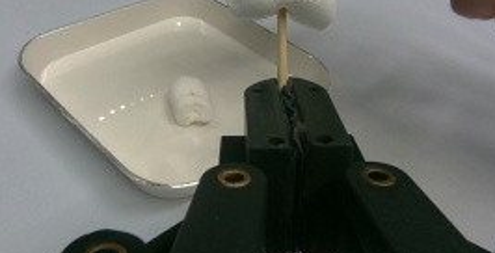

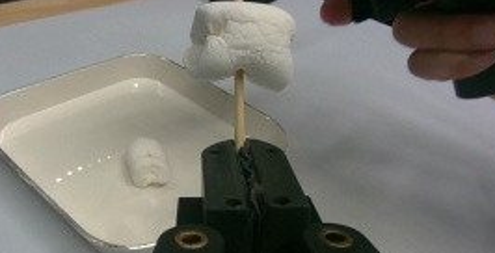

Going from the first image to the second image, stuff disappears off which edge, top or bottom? bottom
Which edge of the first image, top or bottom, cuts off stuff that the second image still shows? top
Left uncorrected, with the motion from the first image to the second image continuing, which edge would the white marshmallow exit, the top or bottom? bottom
